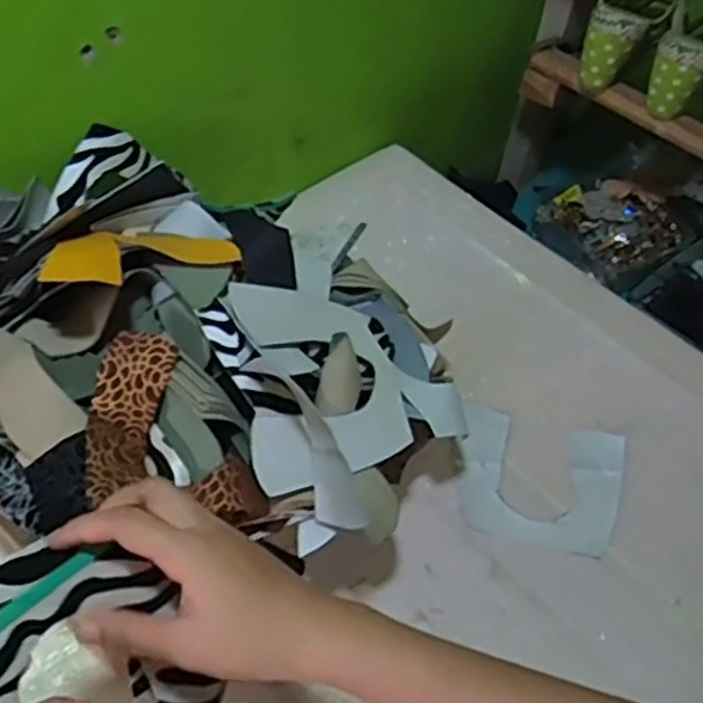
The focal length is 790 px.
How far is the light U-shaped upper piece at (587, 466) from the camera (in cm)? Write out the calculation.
Edge pixels: (459, 447), (623, 484)
Actual span ≈ 14.7 cm
Span in the image = √((623 - 459)² + (484 - 447)²) = 168 px
Depth = focal length · actual span / span in the image = 790 · 14.7 / 168 = 69.1 cm
